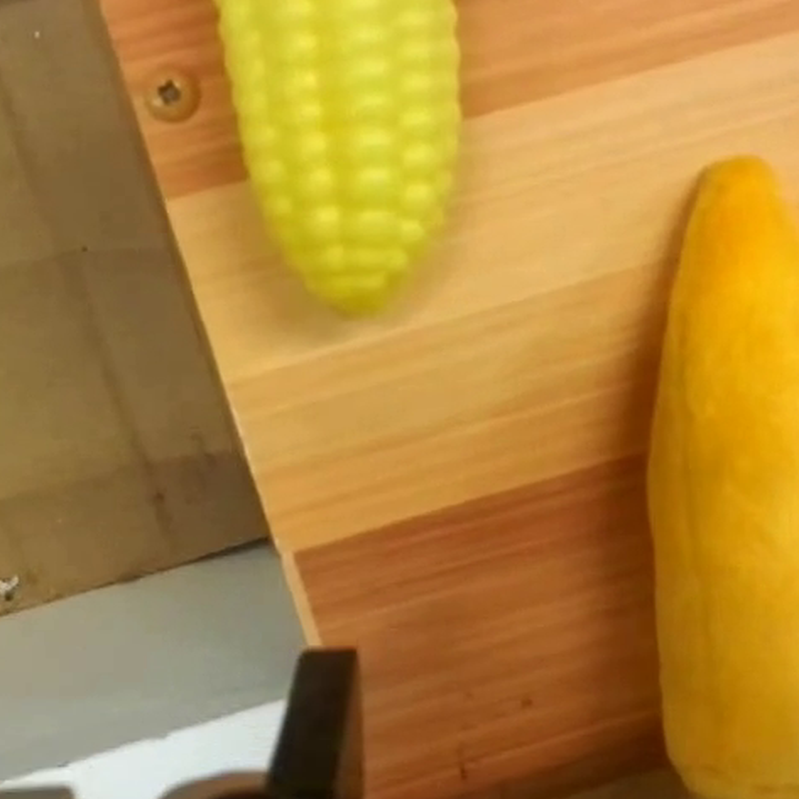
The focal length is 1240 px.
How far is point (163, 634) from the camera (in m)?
0.27
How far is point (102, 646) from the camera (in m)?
0.28
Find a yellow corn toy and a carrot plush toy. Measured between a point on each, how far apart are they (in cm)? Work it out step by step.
Yellow corn toy: at (336, 7), depth ≈ 16.3 cm
Carrot plush toy: at (772, 674), depth ≈ 19.5 cm
Offset in the image plane ≈ 11.1 cm
Depth offset = 19.5 - 16.3 = 3.2 cm
Distance = √(offset in the image plane² + depth offset²) = √(11.1² + 3.2²) = 11.6 cm
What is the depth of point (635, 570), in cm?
22.0
